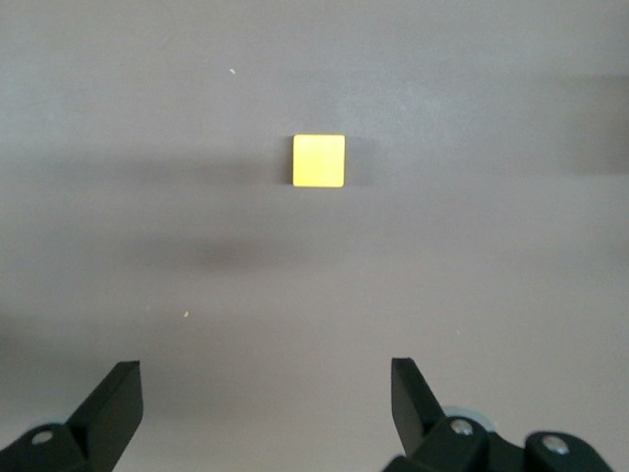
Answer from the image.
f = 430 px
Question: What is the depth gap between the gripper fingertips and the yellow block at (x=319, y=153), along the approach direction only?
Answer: 260 millimeters

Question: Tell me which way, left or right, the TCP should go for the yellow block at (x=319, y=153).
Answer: Right

